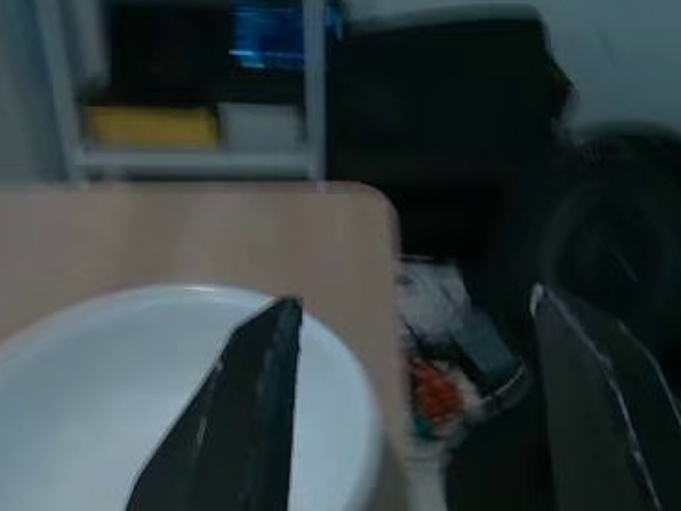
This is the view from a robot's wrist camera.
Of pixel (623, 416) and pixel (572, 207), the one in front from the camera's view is pixel (623, 416).
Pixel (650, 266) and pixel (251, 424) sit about 900 millimeters from each other.
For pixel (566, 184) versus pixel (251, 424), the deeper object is pixel (566, 184).
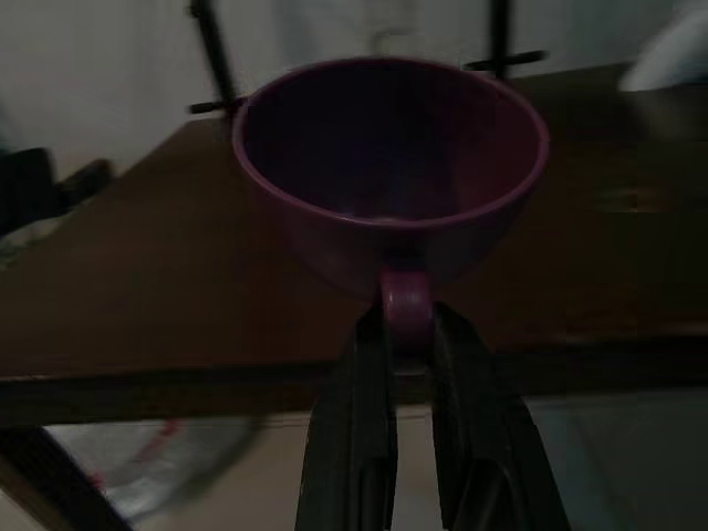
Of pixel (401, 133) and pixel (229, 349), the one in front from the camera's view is pixel (401, 133).
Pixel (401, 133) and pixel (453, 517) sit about 120 millimeters from each other.
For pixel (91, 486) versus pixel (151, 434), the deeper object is pixel (151, 434).
